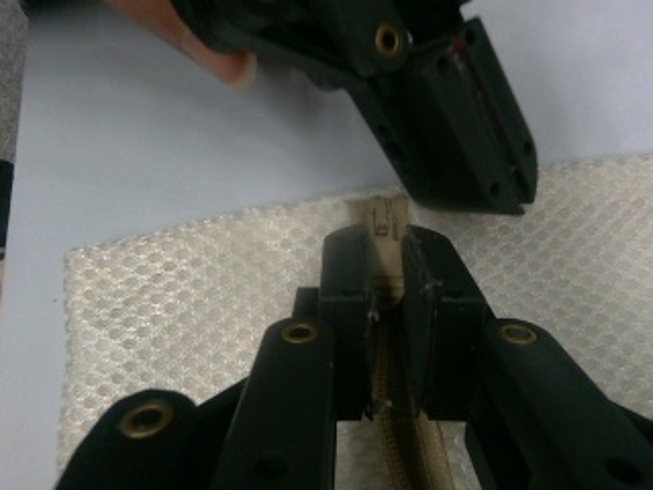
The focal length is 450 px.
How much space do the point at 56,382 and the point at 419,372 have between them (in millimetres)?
92

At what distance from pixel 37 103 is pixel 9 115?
922 mm

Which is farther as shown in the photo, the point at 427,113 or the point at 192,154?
the point at 192,154

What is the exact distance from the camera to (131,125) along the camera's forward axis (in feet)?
0.442

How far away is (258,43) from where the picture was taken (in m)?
0.080

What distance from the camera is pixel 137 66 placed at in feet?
0.466

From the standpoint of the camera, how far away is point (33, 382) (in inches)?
4.41

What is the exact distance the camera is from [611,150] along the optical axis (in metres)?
0.124

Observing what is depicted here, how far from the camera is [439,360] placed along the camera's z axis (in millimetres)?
69

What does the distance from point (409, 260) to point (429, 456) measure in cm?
3.7

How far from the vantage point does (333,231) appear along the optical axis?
0.351ft

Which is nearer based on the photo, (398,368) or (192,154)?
(398,368)

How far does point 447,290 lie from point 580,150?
8.5 cm

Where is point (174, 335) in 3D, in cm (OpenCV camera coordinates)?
(-3.7, 2.2, 10.9)

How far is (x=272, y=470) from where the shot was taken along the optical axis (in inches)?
1.81

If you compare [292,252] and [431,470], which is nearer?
[431,470]

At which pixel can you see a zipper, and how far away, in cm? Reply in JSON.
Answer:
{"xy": [407, 450], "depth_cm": 8.3}

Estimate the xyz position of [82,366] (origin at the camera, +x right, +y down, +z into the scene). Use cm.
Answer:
(-5.9, 3.0, 10.9)
